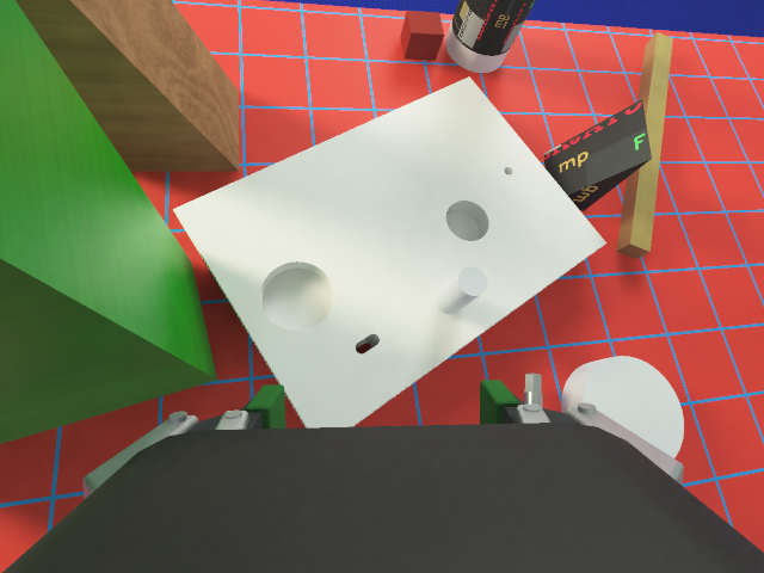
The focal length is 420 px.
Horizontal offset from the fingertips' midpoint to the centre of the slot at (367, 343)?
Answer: About 3.1 cm
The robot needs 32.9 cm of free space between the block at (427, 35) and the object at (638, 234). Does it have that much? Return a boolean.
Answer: False
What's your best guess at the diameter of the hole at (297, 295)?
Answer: About 3.5 cm
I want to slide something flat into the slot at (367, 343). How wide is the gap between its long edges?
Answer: About 0.6 cm
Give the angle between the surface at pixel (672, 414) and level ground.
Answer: About 0°
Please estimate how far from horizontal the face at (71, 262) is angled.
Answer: About 90°
